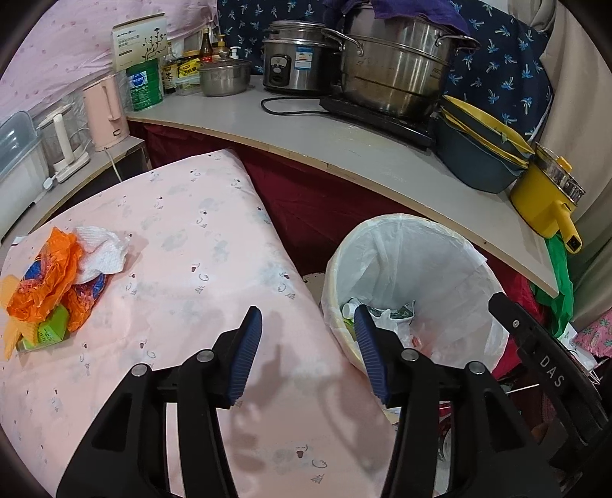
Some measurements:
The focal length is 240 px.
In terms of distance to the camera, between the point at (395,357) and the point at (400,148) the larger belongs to the point at (400,148).
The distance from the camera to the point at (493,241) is 28.3cm.
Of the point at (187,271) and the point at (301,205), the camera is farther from the point at (301,205).
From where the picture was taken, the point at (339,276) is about 25.1cm away.
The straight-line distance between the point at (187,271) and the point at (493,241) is 42.8cm.
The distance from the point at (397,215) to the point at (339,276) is 13.2cm.
